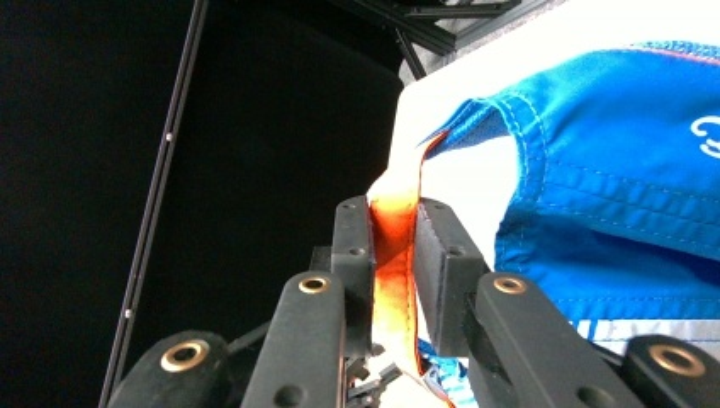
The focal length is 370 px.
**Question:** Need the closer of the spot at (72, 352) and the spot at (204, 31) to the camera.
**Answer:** spot at (72, 352)

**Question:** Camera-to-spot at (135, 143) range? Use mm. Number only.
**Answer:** 1073

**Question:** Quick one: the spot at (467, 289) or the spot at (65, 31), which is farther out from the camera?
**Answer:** spot at (65, 31)

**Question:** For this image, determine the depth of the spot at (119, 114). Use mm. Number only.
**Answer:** 1061

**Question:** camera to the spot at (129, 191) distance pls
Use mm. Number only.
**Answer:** 1059

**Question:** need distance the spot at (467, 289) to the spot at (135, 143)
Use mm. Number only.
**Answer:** 1220

